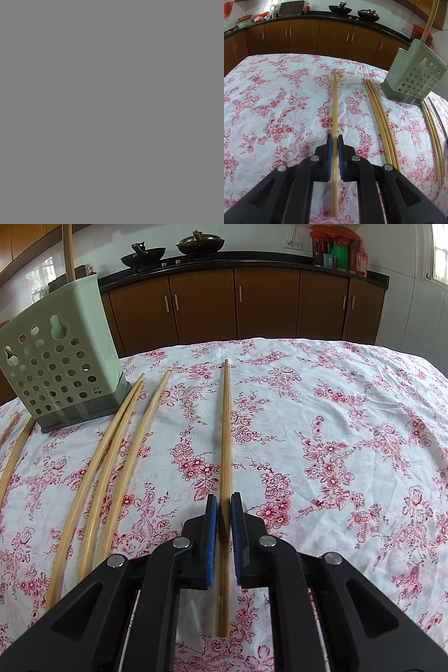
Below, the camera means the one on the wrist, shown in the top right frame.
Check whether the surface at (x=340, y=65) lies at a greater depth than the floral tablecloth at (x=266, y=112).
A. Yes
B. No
A
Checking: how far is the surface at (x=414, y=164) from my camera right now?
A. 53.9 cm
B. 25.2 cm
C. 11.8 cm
C
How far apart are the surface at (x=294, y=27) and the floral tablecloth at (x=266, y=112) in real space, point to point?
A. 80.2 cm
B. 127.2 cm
B
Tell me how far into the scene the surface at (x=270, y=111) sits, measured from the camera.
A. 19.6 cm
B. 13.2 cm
B
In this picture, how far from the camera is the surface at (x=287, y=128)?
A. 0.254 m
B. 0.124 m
B
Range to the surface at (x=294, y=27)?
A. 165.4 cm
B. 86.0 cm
B
